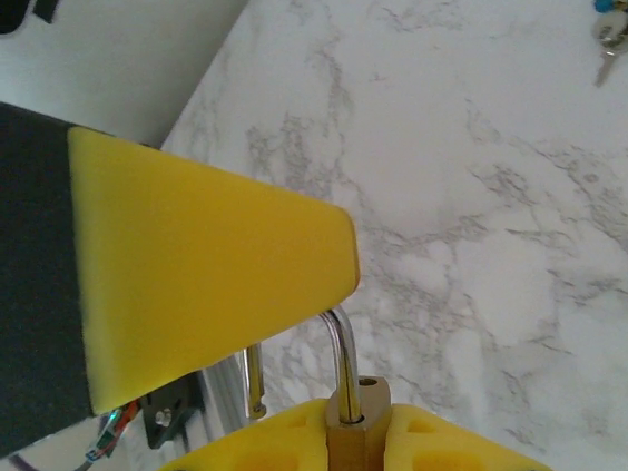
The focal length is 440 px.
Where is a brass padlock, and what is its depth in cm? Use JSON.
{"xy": [356, 443], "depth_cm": 7.8}
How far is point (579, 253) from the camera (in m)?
0.18
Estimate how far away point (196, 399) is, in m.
0.34
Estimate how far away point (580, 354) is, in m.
0.17
